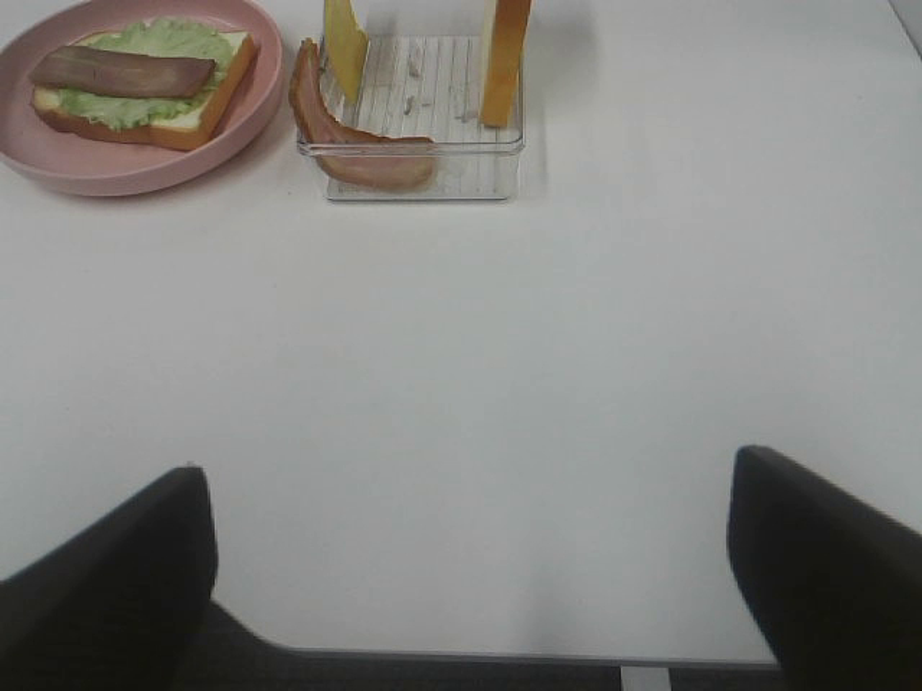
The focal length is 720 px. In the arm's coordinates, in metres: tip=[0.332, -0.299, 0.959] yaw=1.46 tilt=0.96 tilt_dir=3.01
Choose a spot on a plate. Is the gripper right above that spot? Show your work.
Plate: pixel (62, 161)
Going straight down, the gripper lands at: (440, 687)
Gap right in the image ≈ -0.241 m
Gap up in the image ≈ 0.306 m
Image right, in the arm's axes = (cos(yaw), sin(yaw)) = (cos(1.46), sin(1.46)) = (0.111, 0.994)
Image up, in the arm's axes = (-sin(yaw), cos(yaw)) = (-0.994, 0.111)
Move = gap right · image right + gap up · image up = -0.241 · (0.111, 0.994) + 0.306 · (-0.994, 0.111) = (-0.331, -0.206) m
New position = tip + move = (0.332, -0.299) + (-0.331, -0.206) = (0.001, -0.505) m
Distance to move = √((-0.331)² + (-0.206)²) = 0.390 m
Lined up (within 0.02 m)? 0.390 ≥ 0.02, so no
